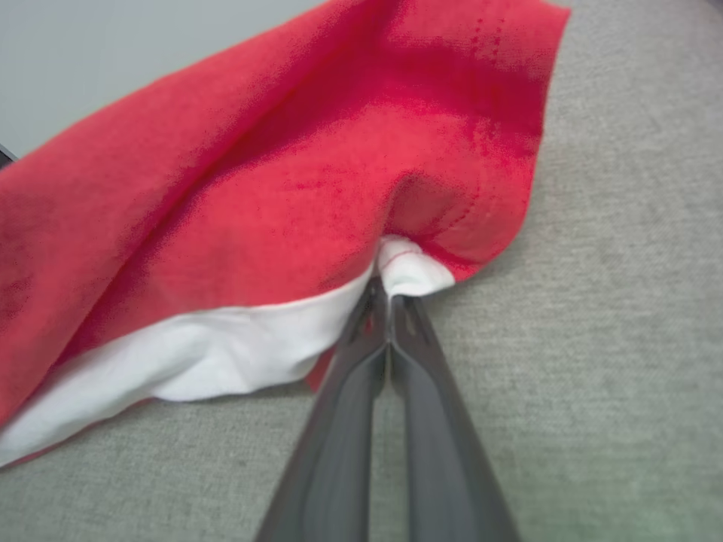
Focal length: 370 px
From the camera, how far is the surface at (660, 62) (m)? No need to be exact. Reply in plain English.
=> Roughly 0.14 metres from the viewpoint.
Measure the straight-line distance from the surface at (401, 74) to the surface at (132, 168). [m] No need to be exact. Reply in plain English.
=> About 0.07 metres apart.
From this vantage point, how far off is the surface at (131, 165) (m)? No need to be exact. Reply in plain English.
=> Somewhere near 0.10 metres.
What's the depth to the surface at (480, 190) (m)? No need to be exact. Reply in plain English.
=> It's 0.10 metres away.
